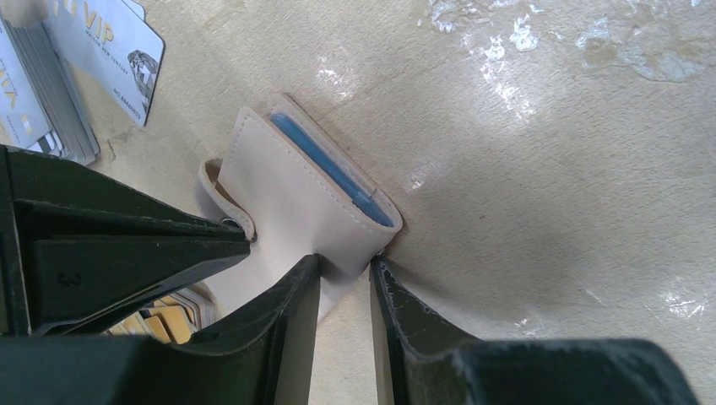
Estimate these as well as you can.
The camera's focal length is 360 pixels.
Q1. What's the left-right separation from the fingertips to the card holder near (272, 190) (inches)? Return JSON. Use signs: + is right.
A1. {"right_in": -1.2}

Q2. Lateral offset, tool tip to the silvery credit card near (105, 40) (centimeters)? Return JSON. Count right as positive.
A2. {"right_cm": -13.2}

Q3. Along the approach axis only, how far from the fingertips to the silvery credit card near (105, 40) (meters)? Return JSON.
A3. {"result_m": 0.118}

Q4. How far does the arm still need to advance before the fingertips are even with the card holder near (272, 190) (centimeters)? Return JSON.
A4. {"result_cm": 2.4}

